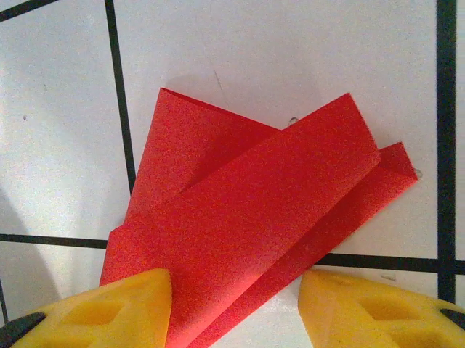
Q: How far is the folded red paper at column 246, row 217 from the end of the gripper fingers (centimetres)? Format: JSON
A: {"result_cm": 2.7}
